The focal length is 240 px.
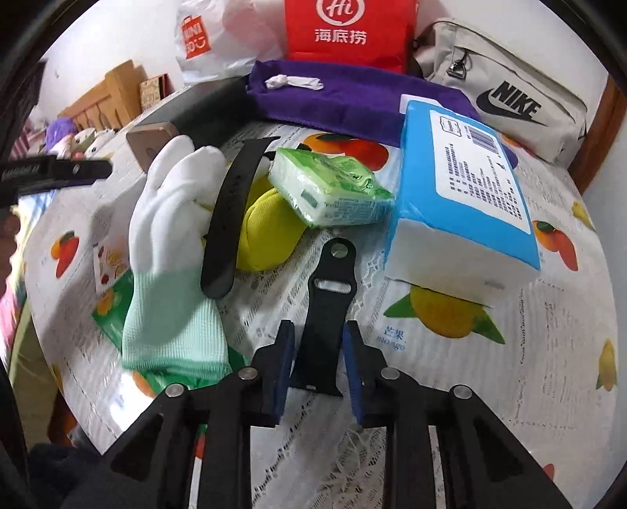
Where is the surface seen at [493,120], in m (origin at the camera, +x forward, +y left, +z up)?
(0.269, -0.293, 0.245)

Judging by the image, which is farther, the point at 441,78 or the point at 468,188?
the point at 441,78

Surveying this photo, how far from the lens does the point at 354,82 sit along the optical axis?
315mm

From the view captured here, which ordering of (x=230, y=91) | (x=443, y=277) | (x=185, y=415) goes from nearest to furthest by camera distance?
(x=185, y=415) → (x=443, y=277) → (x=230, y=91)

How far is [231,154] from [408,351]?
0.757 feet

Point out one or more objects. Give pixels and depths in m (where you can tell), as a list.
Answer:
- purple towel (353,98)
- grey Nike pouch (506,94)
- green tissue pack (329,188): 0.111 m
- blue tissue pack (466,188): 0.105 m
- black watch strap (327,313): 0.129 m

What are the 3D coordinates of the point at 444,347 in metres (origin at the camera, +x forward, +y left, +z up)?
(0.120, -0.073, -0.047)

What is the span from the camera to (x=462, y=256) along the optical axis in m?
0.10

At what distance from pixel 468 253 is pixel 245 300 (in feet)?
0.40

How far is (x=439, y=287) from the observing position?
0.432 ft

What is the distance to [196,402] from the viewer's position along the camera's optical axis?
0.06m

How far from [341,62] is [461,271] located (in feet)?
1.40

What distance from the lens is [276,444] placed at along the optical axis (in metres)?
0.10

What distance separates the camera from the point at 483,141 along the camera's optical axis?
0.13 meters

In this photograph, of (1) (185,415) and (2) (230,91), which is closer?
(1) (185,415)

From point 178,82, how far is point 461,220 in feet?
3.08

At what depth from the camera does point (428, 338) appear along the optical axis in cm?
12.4

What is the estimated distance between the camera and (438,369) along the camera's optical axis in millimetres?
114
